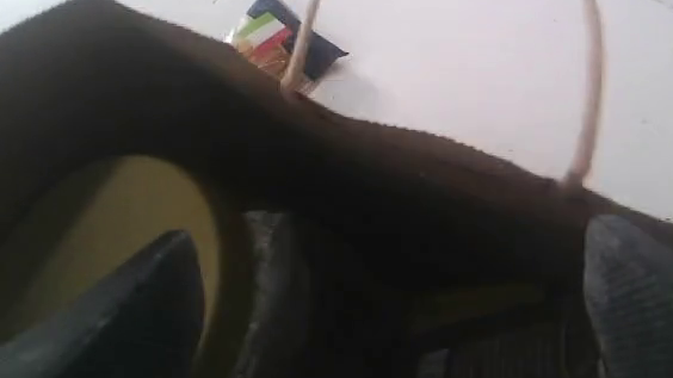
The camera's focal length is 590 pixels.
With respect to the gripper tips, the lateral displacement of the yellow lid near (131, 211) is 78 millimetres to the left.
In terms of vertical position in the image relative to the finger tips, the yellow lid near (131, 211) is further up.
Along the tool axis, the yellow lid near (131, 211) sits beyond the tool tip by 60 millimetres.
